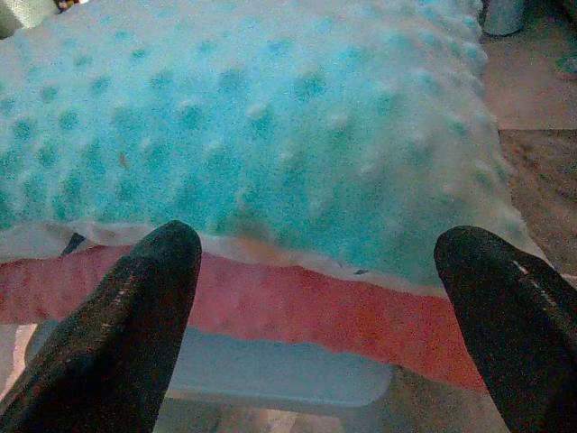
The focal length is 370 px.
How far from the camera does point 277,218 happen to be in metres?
0.117

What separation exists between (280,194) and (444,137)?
0.060m

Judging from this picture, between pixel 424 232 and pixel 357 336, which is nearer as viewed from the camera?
pixel 424 232

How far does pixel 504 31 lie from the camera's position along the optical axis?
3.086 feet

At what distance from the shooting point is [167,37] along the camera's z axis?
0.138 m

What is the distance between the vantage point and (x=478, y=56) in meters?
0.174

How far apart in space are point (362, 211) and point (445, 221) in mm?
28

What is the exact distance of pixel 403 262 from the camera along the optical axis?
0.125 m

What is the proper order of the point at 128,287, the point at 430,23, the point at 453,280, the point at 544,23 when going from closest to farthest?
the point at 128,287 → the point at 453,280 → the point at 430,23 → the point at 544,23

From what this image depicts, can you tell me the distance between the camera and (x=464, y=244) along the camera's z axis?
92 mm

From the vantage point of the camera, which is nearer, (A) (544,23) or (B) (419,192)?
(B) (419,192)

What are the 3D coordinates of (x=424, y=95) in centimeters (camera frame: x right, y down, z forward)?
(4.8, -4.2, 12.9)

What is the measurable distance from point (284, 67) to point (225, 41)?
1.08 inches

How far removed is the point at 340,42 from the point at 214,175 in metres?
0.060

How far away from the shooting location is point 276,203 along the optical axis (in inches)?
4.58

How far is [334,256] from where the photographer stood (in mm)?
132

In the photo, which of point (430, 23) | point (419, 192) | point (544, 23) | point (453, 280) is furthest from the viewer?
point (544, 23)

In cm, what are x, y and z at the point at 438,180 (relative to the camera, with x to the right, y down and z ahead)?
(5.0, -1.1, 12.2)

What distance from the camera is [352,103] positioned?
11.3 centimetres

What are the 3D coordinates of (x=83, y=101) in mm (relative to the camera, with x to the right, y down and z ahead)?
(-79, -44, 141)

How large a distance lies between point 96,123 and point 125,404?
10.4 cm

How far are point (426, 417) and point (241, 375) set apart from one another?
1.263 feet
